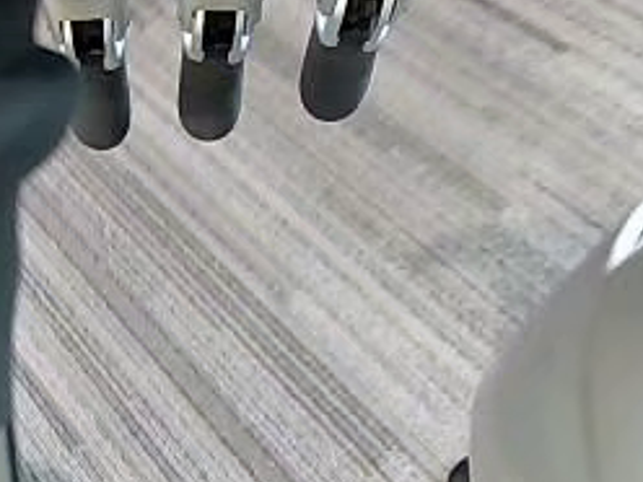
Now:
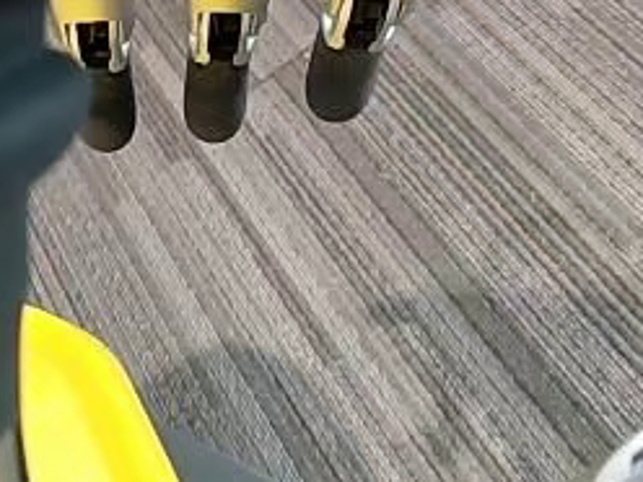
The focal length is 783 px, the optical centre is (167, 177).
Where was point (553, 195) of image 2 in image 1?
[229, 265]
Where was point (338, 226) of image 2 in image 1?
[72, 324]
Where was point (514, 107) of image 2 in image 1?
[193, 191]
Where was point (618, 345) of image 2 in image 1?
[288, 390]
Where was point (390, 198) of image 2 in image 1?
[108, 290]
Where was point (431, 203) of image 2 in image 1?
[140, 289]
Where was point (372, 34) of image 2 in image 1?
on the gripper
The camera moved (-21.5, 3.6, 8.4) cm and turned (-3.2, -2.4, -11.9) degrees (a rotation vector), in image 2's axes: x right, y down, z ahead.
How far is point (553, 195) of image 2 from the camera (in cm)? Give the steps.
Same point in image 1: (229, 265)
Lens distortion: small
Without the rotation = (229, 265) rotated by (3.2, 2.4, 11.9) degrees = (247, 236)
Disparity in x = 247 - 553 = -306 px
Pixels from centre = 247 - 167 = 80 px
Depth = (focal length * move right - pixels from centre * move ahead) / disparity = (783 * (-21.5) - 80 * 8.4) / (-306) = (-16834.5 - 672) / (-306) = -17506.5 / (-306) = 57.2 cm
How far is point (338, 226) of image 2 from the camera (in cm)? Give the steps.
Same point in image 1: (72, 324)
Lens distortion: small
Without the rotation = (72, 324) rotated by (3.2, 2.4, 11.9) degrees = (82, 260)
Disparity in x = 82 - 338 = -256 px
Pixels from centre = 82 - 167 = -85 px
Depth = (focal length * move right - pixels from centre * move ahead) / disparity = (783 * (-21.5) - (-85) * 8.4) / (-256) = (-16834.5 - (-714)) / (-256) = -16120.5 / (-256) = 63.0 cm
